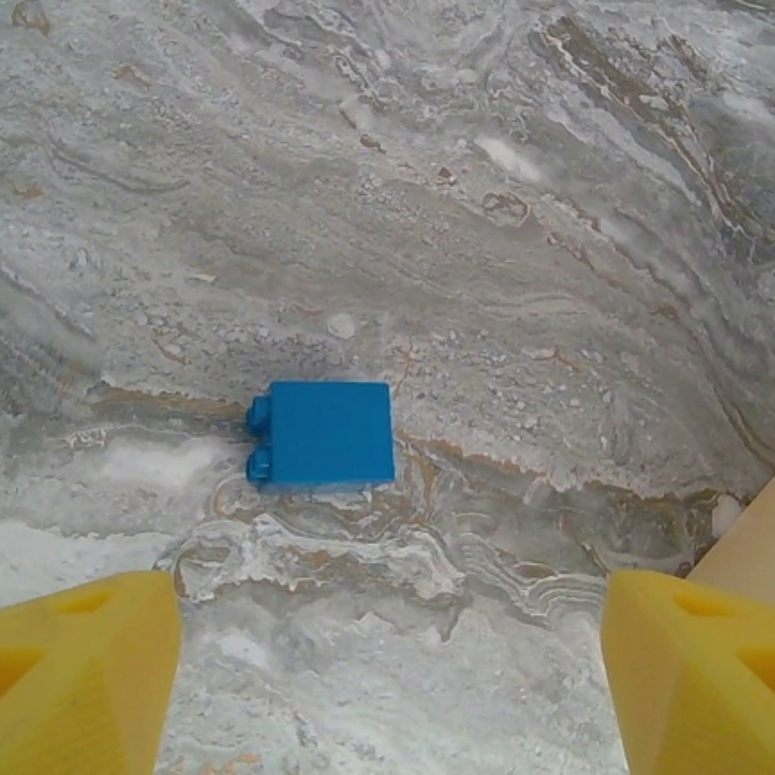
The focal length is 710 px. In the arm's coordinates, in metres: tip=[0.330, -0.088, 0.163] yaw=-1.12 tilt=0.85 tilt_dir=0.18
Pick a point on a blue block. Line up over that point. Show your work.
Blue block: pixel (322, 433)
Spot straight below the gripper: (254, 612)
Offset right in the picture: about 0.013 m
Offset up in the picture: about 0.052 m
Picture right, in the arm's axes = (cos(yaw), sin(yaw)) = (cos(-1.12), sin(-1.12)) = (0.436, -0.900)
Picture up, in the arm's axes = (-sin(yaw), cos(yaw)) = (0.900, 0.436)
Move = offset right * picture right + offset up * picture up = 0.013 * (0.436, -0.900) + 0.052 * (0.900, 0.436) = (0.052, 0.011) m
Goal = tip + move = (0.330, -0.088) + (0.052, 0.011) = (0.382, -0.077) m
Length of the move = sqrt(0.052^2 + 0.011^2) = 0.053 m
Lined up before moving (within 0.02 m)? 0.053 >= 0.02, so no
